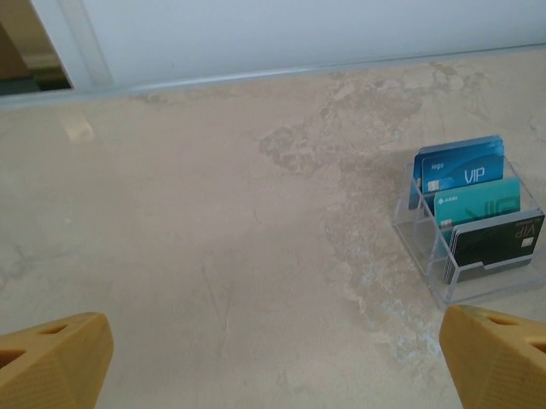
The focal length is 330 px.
(1) If the image were rotated by four quarter turns, would the card holder at (454, 283) sit on the right or left?
Solution: right
(2) Which way should the thin credit card at (490, 242) slide to get closer to the centre of the photo, left or right?
Solution: left
(3) If the card holder at (454, 283) were knocked straight sideways toward the farther of the photo's left and right edges, which edge would it head for, right or left?
Solution: left
(4) If a marble started at the thin credit card at (490, 242) and rolled straight toward the right edge of the photo, would it cross the photo's centre line?
Solution: no
